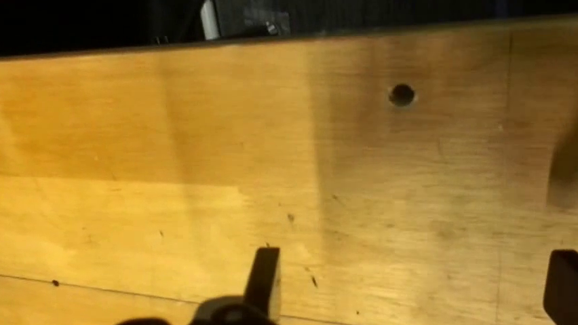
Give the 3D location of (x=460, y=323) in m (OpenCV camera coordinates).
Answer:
(0.083, 0.078, 0.232)

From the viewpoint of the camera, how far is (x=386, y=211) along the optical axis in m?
0.225

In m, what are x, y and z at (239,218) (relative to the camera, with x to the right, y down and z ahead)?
(-0.026, 0.030, 0.262)

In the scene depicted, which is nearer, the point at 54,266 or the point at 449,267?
the point at 449,267

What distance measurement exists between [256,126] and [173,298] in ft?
0.442

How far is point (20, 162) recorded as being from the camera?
31.0cm

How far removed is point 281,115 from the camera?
0.228m

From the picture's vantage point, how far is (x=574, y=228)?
0.194m

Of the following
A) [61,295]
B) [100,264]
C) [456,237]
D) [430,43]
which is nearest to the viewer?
[430,43]

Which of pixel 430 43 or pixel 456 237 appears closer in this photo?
pixel 430 43

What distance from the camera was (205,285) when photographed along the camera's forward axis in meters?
0.291

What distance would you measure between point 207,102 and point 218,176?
3.8 centimetres

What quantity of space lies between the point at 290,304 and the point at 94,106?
14.8 cm

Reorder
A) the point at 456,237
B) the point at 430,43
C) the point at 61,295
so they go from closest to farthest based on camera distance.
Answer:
1. the point at 430,43
2. the point at 456,237
3. the point at 61,295

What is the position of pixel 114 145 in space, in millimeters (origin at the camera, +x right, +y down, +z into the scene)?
(-93, -9, 275)

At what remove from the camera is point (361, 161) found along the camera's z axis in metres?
0.221

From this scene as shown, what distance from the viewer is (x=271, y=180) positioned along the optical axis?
244mm

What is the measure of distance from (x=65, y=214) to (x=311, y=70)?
0.190 meters

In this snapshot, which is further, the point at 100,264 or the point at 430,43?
the point at 100,264

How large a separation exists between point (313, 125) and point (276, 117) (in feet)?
0.059

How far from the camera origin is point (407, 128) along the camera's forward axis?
0.676 ft

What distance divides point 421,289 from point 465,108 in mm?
93

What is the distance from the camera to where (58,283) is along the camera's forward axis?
34.6 cm
